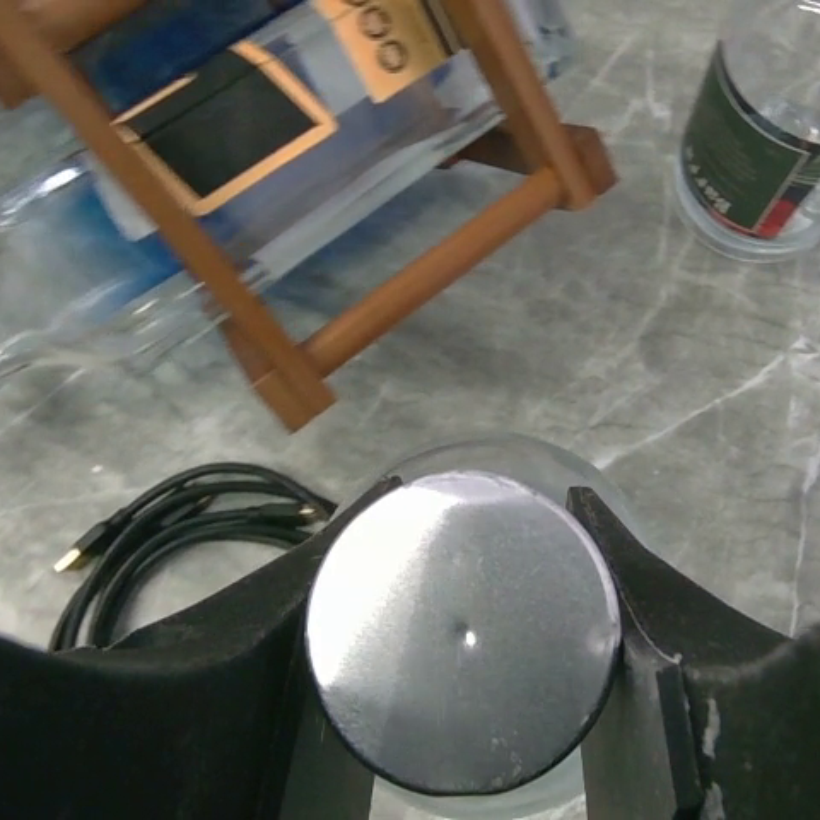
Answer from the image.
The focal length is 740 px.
estimated width of the silver cap near column 460, row 605 - 34 millimeters
